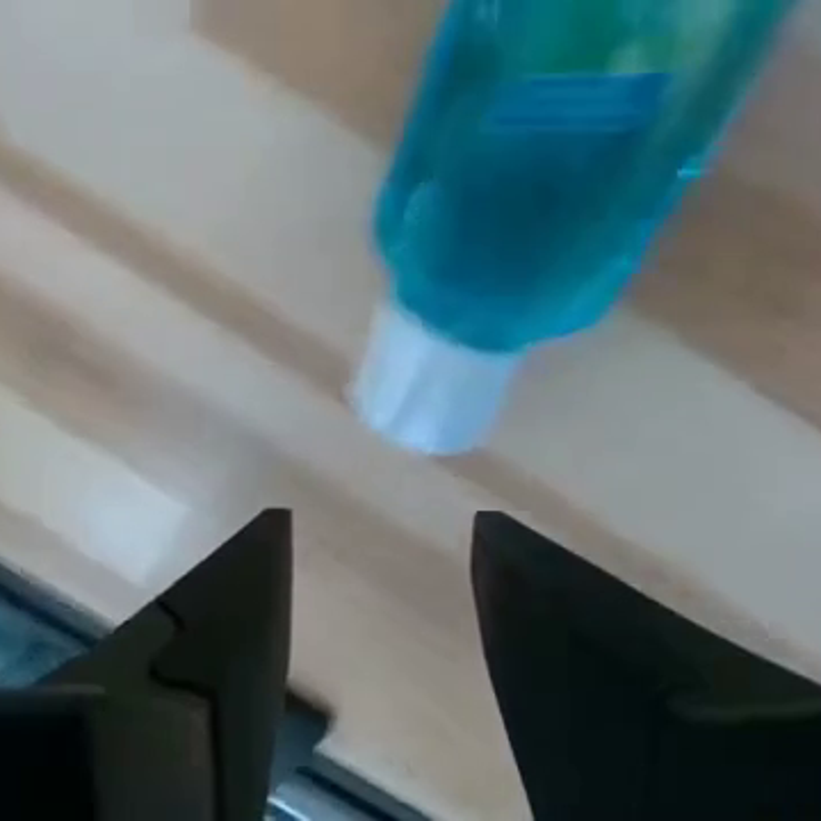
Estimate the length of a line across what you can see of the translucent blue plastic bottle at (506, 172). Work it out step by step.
Real size ≈ 3.5 cm
Endpoints: (408, 118), (643, 248)
Size in the image = sqrt((643 - 408)^2 + (248 - 118)^2) = 269 px
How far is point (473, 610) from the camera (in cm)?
15.5
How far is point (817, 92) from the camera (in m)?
0.09
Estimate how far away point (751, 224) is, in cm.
10.3
